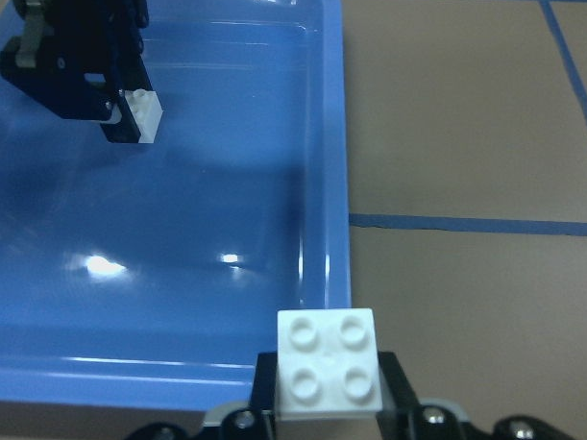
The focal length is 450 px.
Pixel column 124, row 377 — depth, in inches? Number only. 8.6
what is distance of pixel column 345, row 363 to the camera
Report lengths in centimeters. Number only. 13.7
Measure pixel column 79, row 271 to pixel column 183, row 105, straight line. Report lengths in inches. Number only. 5.6
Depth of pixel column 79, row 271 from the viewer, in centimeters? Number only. 27.0
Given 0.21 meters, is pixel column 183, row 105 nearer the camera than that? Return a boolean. False
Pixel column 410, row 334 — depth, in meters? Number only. 0.255
